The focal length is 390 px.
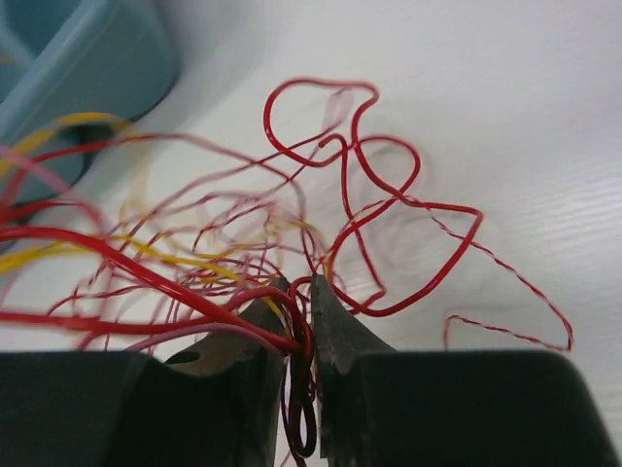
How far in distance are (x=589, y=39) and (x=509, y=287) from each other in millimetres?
114

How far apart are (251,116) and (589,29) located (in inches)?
7.34

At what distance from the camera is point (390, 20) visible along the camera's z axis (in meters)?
0.213

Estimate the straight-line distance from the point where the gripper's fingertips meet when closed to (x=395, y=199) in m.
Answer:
0.081

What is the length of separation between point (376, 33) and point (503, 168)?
0.107m

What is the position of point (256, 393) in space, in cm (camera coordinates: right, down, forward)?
(-1.1, 3.0, 7.3)

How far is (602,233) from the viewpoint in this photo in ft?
0.514

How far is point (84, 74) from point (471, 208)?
0.241 metres

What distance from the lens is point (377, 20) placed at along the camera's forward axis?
0.714 feet

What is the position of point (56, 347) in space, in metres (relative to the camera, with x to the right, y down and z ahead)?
(-0.233, 0.101, 0.346)

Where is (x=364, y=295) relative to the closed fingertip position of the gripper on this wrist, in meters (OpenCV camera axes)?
(0.033, 0.012, 0.056)

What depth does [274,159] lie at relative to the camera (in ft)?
0.799

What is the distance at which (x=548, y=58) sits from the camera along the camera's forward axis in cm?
17.3

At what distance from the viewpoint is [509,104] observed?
0.179m

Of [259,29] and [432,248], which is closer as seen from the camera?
[432,248]

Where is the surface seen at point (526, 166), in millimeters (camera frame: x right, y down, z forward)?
(97, -32, 173)

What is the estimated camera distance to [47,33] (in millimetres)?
308

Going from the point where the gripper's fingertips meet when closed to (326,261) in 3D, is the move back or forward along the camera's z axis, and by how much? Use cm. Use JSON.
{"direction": "forward", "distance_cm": 6.9}

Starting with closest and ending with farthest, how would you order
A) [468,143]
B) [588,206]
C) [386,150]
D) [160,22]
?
[588,206]
[468,143]
[386,150]
[160,22]

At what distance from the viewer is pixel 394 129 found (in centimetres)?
20.6

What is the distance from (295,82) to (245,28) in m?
0.066

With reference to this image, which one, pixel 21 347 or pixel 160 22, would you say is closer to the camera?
pixel 160 22

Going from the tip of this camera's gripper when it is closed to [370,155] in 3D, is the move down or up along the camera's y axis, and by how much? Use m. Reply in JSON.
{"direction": "up", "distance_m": 0.064}

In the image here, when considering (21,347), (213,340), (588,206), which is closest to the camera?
(213,340)

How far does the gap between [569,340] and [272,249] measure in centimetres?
15.7

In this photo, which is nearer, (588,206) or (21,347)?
(588,206)

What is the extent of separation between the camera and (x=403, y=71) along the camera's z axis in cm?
20.7
